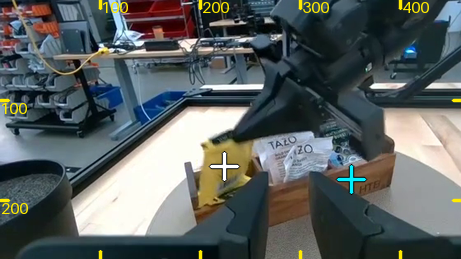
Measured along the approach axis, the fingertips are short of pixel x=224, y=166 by 0.136 metres.
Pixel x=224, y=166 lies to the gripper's left.
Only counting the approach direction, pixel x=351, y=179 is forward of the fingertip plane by 0.180 metres.
